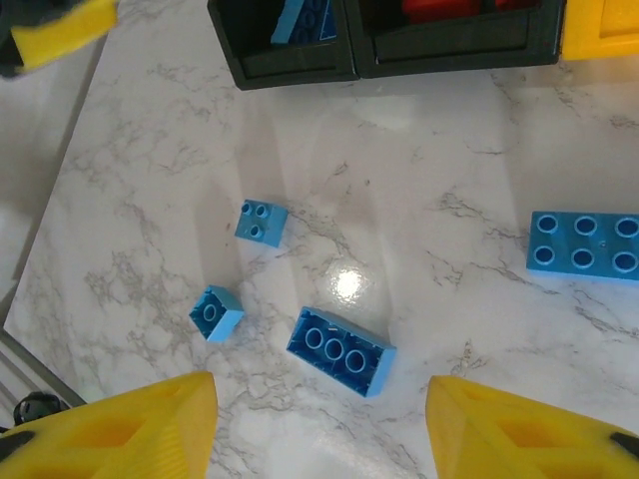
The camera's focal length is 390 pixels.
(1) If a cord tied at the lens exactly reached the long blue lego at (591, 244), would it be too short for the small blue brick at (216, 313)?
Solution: yes
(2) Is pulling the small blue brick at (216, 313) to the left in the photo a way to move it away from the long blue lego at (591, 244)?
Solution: yes
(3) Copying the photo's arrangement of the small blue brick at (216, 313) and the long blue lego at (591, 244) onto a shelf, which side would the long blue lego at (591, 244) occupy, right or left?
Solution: right
